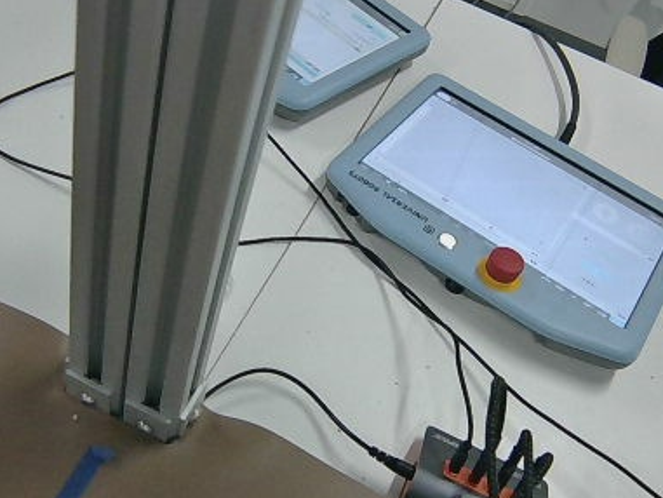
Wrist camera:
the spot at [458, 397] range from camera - 22.9 inches.
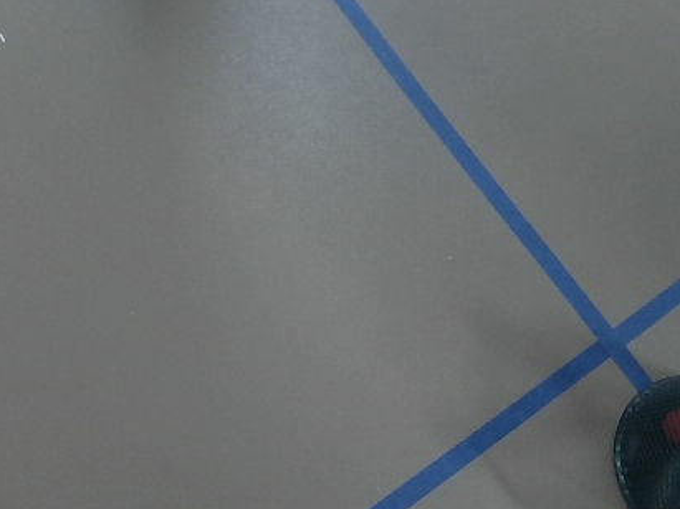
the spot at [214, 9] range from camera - 15.9 inches.
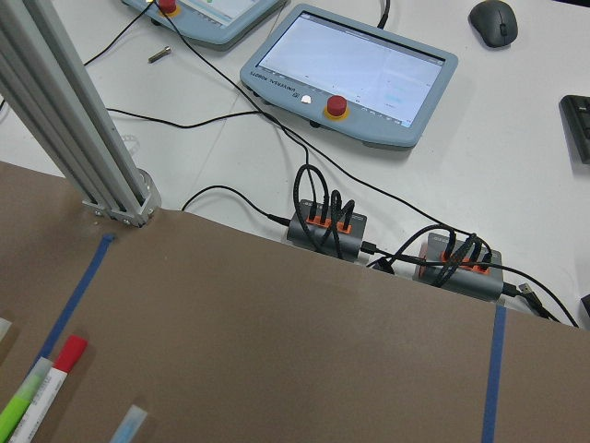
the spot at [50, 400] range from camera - 14.5 inches.
